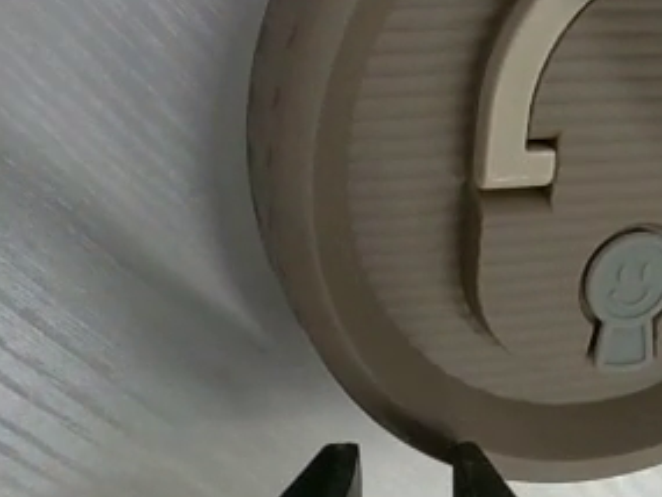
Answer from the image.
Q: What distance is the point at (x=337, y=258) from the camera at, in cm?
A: 12.9 cm
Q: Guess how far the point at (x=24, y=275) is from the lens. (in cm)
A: 13.5 cm
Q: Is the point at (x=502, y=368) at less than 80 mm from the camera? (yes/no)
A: no
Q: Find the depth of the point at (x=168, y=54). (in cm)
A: 12.7 cm
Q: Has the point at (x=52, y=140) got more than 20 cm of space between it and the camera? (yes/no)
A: no
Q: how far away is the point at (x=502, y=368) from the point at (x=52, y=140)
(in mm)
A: 75 mm
